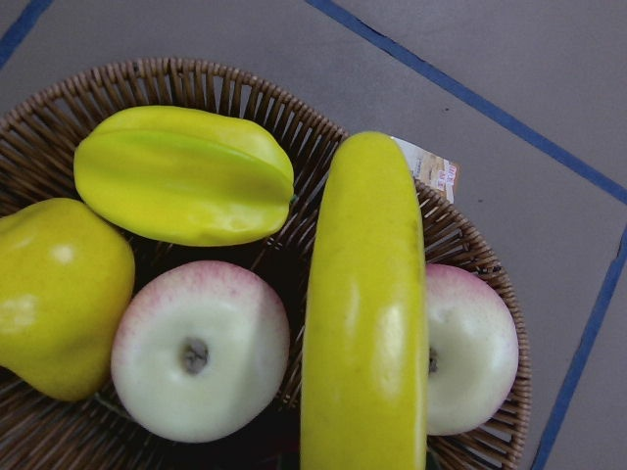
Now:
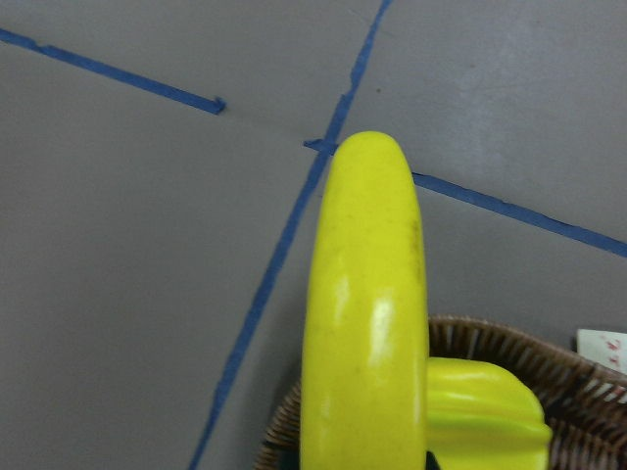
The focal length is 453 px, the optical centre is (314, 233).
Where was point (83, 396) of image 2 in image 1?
out of view
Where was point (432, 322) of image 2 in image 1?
[195, 67]
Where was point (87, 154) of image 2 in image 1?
out of view
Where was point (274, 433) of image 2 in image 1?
out of view
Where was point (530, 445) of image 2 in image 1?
[262, 188]
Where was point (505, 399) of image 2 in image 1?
[248, 144]
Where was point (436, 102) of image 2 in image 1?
out of view
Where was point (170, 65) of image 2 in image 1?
out of view
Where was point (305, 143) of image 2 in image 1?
out of view
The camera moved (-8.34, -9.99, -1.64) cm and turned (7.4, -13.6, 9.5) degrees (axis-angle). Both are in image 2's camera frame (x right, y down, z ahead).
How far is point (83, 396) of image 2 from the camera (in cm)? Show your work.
Same point in image 1: out of view, so can't triangulate
Depth ≈ 31.8 cm
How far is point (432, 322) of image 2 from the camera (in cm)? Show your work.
Same point in image 1: (195, 67)
Lens distortion: small
Corrected for the turn = (195, 67) rotated by (-7.4, 13.6, -9.5) degrees = (288, 147)
Disparity in y = 147 - 322 = -175 px
Pixels from centre = 147 - 233 = -86 px
Depth = (focal length × move down - pixels from centre × move ahead) / disparity = (453 × (-9.99) - (-86) × (-1.64)) / (-175) = (-4525.47 - 141.04) / (-175) = -4666.51 / (-175) = 26.7 cm
